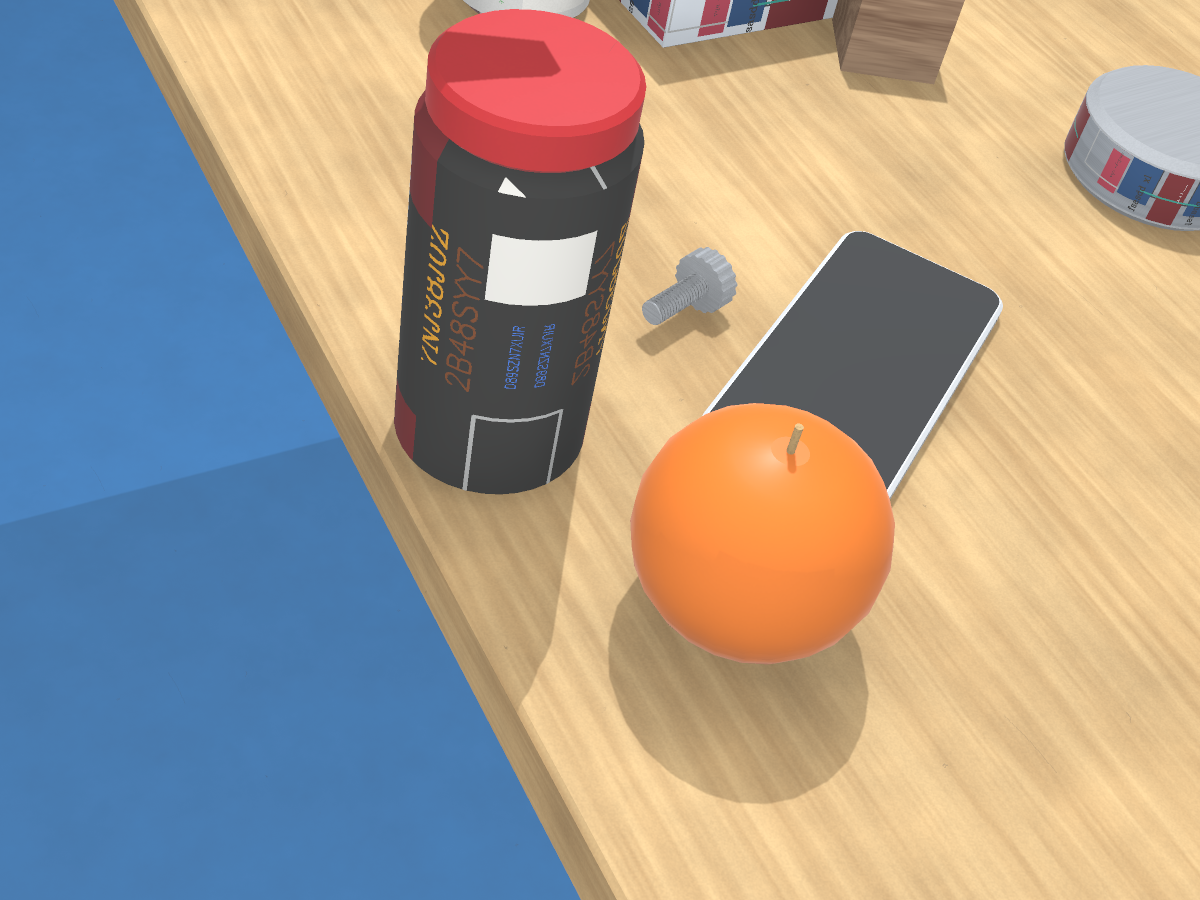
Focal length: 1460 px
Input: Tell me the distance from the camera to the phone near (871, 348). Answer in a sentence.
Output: The range from the camera to the phone near (871, 348) is 0.550 meters.
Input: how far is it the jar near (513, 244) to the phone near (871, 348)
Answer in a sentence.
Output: Between the jar near (513, 244) and the phone near (871, 348), the distance is 0.197 meters.
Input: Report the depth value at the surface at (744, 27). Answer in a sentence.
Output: From the look of it, the surface at (744, 27) is 0.703 meters from the camera.
